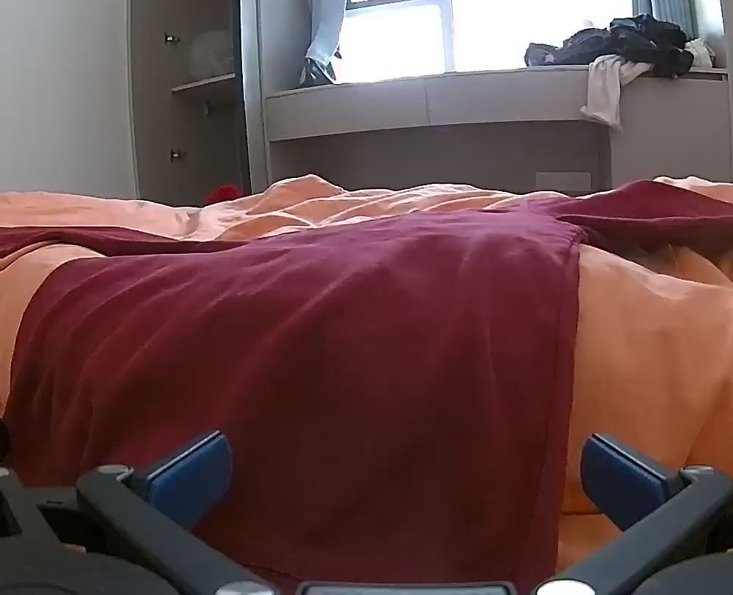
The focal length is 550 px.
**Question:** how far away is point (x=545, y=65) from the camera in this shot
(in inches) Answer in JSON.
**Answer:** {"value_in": 74.5}

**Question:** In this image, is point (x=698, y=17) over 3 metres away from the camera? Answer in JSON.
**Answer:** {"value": false}

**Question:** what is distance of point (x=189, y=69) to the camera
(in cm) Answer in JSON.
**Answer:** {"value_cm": 246.2}

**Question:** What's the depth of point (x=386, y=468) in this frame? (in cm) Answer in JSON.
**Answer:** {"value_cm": 27.0}

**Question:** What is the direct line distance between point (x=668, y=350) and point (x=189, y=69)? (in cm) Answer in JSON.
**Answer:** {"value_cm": 269.0}

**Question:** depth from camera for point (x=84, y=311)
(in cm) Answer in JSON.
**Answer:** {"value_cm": 36.2}

